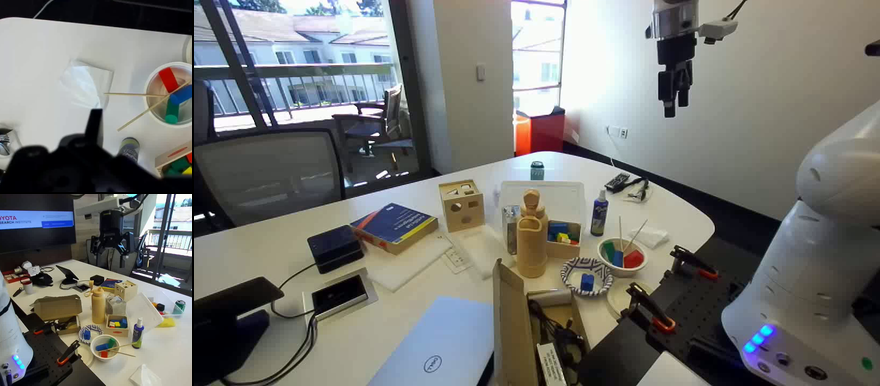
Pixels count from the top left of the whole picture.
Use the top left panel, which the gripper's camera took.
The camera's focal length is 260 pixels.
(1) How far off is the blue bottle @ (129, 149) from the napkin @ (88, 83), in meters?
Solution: roughly 0.193 m
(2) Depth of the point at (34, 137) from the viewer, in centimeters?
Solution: roughly 72.7 cm
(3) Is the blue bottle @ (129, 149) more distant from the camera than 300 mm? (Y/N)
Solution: Y
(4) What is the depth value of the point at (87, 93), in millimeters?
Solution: roughly 665 mm
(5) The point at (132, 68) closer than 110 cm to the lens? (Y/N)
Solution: Y
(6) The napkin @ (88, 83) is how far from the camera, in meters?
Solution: roughly 0.652 m
